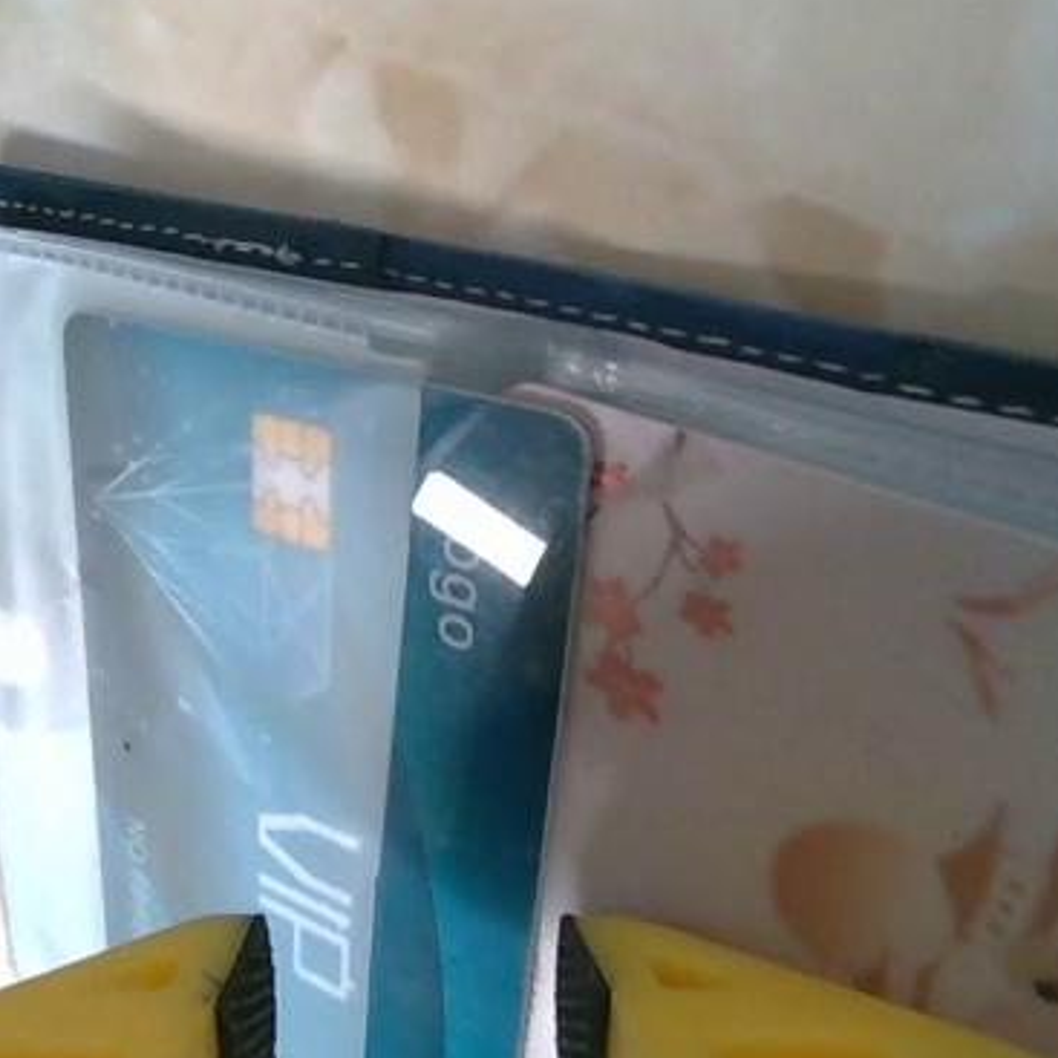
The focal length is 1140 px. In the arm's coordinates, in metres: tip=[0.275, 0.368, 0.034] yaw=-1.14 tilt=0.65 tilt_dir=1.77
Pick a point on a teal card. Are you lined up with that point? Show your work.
Teal card: pixel (353, 676)
Spot straight below the gripper: (460, 932)
Error right in the image ≈ -0.010 m
Error up in the image ≈ 0.022 m
Image right, in the arm's axes = (cos(yaw), sin(yaw)) = (cos(-1.14), sin(-1.14)) = (0.418, -0.909)
Image up, in the arm's axes = (-sin(yaw), cos(yaw)) = (0.909, 0.418)
Move = error right × image right + error up × image up = -0.010 × (0.418, -0.909) + 0.022 × (0.909, 0.418) = (0.016, 0.018) m
Target = tip + move = (0.275, 0.368) + (0.016, 0.018) = (0.291, 0.386) m
Distance to move = √(0.016² + 0.018²) = 0.024 m
Lined up (within 0.02 m)? 0.024 ≥ 0.02, so no
